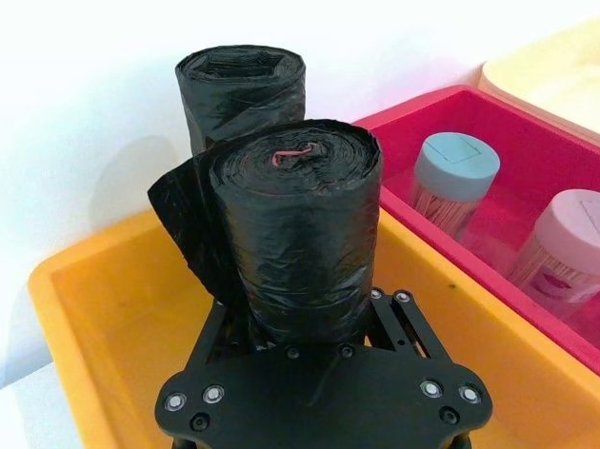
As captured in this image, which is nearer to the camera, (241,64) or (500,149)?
(241,64)

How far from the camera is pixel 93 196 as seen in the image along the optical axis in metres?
0.18

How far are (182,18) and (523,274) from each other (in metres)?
0.24

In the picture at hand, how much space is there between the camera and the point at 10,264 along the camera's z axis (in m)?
0.17

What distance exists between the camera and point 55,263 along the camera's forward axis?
0.593 ft

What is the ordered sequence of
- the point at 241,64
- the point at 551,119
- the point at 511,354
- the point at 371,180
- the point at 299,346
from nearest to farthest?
the point at 371,180
the point at 299,346
the point at 241,64
the point at 511,354
the point at 551,119

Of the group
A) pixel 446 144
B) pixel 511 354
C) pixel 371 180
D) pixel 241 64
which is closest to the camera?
pixel 371 180

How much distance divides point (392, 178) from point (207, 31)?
0.21 metres

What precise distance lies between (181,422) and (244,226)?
53mm

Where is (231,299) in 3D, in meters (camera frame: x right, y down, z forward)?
(-0.025, 0.028, 0.138)

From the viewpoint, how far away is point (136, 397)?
0.20m

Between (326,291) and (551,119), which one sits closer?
(326,291)

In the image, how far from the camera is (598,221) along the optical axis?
8.11 inches

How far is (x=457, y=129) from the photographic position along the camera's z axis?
1.154 feet

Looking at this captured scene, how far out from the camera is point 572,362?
0.516 ft

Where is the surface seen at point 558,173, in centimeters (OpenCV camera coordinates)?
(21.0, -4.1, 30.2)

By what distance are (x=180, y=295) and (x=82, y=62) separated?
0.15m

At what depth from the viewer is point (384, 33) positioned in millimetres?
255

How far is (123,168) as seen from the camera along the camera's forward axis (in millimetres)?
178

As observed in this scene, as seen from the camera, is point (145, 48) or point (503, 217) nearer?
point (145, 48)

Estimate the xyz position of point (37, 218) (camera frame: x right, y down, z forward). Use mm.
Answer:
(-117, -3, 165)

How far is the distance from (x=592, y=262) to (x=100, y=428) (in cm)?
24.6

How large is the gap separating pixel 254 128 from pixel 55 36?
0.08 meters
